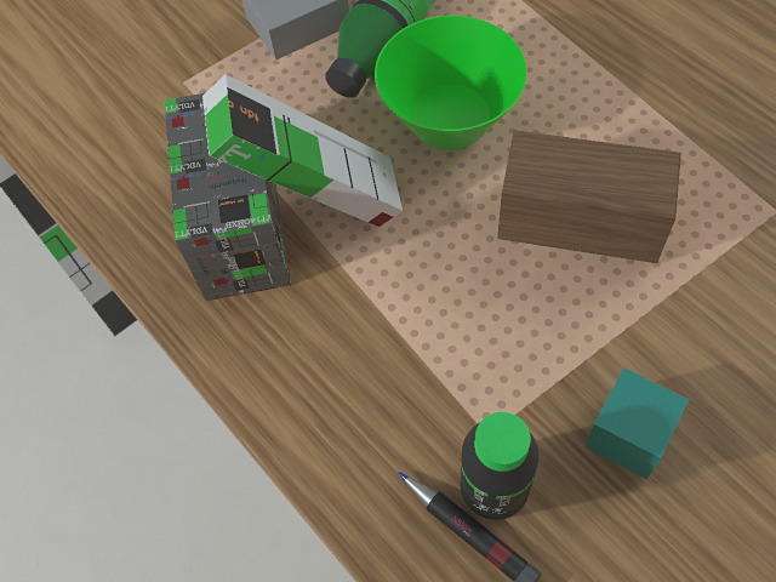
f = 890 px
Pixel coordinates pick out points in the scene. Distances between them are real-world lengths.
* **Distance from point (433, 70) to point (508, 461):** 36 cm
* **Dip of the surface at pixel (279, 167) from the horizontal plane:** 90°
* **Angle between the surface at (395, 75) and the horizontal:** 65°
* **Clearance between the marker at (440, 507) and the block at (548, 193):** 19 cm
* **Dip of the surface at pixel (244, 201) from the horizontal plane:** 0°
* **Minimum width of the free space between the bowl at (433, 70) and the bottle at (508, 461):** 22 cm
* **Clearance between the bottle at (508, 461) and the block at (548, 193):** 16 cm
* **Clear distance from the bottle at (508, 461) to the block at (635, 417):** 4 cm
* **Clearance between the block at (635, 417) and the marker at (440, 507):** 8 cm
